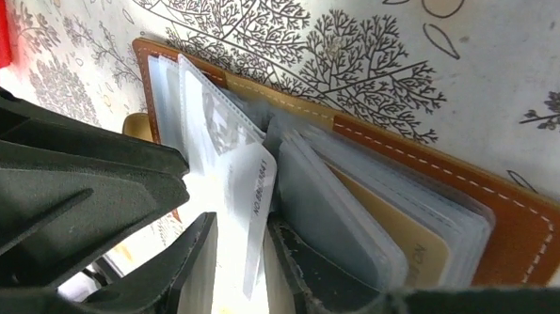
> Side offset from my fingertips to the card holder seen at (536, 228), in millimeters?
61 mm to the right, approximately.
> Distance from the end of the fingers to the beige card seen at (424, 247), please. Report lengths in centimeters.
7.2 cm, roughly.
